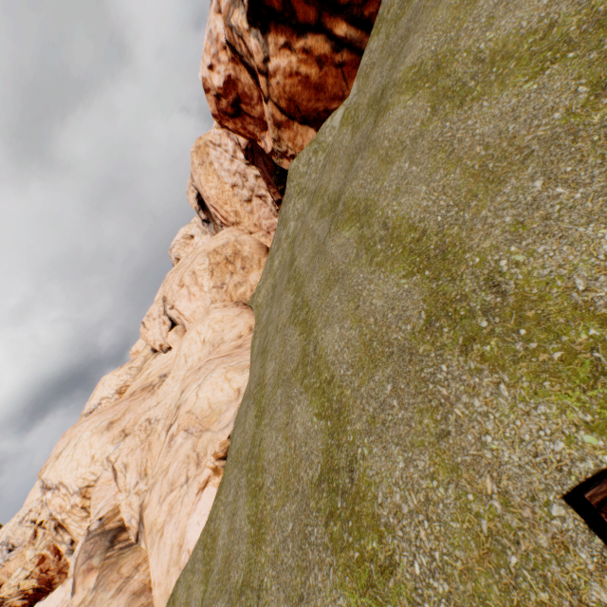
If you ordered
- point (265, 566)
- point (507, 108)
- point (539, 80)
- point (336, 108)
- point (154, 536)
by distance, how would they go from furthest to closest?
point (336, 108)
point (154, 536)
point (265, 566)
point (507, 108)
point (539, 80)

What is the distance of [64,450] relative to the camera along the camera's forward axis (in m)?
28.0

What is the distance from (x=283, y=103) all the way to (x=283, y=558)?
82.6ft

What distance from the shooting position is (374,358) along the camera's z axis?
4.97m

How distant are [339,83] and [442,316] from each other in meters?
20.6

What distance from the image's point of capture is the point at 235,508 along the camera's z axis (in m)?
7.68

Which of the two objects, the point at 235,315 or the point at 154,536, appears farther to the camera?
the point at 235,315

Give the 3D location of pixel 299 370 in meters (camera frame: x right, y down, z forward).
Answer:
(-0.10, 1.64, 7.46)

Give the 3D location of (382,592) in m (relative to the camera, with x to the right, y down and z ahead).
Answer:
(0.80, 2.93, 3.07)

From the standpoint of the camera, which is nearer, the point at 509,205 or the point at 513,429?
the point at 513,429

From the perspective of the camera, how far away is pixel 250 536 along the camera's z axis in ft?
20.5

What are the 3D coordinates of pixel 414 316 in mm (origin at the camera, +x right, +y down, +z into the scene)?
(1622, 186, 4418)

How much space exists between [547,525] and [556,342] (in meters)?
1.46

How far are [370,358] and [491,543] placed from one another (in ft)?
9.20

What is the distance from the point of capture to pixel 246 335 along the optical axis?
21.8 m

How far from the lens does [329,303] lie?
730cm

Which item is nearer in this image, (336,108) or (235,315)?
(336,108)

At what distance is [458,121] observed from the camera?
205 inches

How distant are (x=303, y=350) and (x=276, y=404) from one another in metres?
1.65

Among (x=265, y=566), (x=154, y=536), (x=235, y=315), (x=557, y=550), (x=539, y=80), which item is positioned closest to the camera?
(x=557, y=550)

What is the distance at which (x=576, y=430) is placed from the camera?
2.39 m

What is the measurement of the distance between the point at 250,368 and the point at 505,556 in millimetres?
14113

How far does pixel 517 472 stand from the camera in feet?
8.44
